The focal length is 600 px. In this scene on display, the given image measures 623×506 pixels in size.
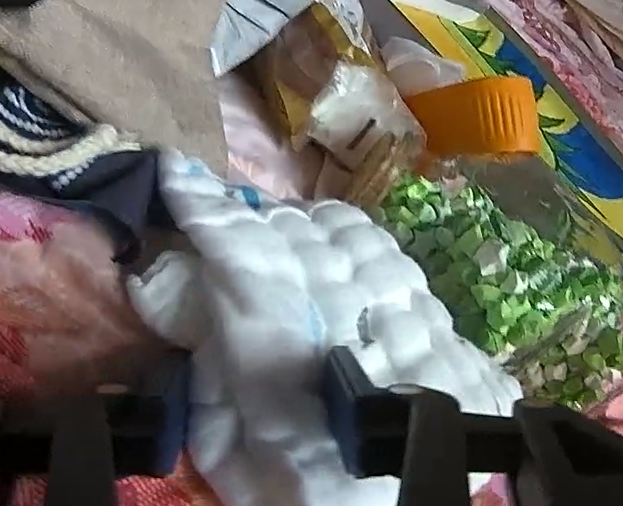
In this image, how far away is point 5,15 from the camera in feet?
0.51

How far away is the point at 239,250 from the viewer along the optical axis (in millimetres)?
151

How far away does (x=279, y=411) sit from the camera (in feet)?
0.43

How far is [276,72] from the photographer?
27.0 cm

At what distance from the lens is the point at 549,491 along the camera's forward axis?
0.225 feet

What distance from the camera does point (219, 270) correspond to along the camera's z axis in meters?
0.15

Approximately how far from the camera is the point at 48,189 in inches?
6.49
